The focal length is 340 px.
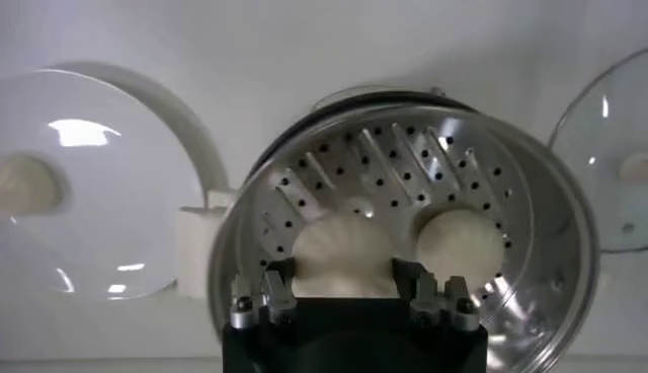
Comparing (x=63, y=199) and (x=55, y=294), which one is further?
(x=55, y=294)

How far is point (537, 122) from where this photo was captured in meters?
0.43

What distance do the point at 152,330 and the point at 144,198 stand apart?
23.1 cm

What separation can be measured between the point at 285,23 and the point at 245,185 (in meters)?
0.25

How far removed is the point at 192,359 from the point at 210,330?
0.07 metres

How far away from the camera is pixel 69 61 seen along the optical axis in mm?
393

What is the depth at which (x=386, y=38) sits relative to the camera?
39.4 cm

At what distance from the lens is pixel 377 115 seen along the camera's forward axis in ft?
0.70

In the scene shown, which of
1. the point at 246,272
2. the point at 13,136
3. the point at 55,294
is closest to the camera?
the point at 246,272

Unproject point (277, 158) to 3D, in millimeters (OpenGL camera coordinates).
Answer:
(-31, 20, -212)

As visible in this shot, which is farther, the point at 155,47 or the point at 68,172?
the point at 68,172

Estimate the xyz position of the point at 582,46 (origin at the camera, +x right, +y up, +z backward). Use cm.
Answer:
(30.7, 17.3, -40.0)

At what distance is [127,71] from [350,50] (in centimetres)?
26.9

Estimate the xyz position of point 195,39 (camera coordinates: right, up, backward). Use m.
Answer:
(-0.154, 0.176, -0.388)

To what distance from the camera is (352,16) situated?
1.263 ft

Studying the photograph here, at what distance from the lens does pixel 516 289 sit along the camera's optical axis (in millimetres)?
332

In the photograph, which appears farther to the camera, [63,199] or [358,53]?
[63,199]

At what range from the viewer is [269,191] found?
30.1 cm

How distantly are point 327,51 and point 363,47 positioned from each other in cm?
4.3

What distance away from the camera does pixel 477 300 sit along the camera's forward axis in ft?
1.12

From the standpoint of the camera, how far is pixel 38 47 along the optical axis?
0.39 meters

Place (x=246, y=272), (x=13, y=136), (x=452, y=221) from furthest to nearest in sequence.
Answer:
(x=13, y=136) > (x=246, y=272) > (x=452, y=221)

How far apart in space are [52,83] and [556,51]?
1.959 feet
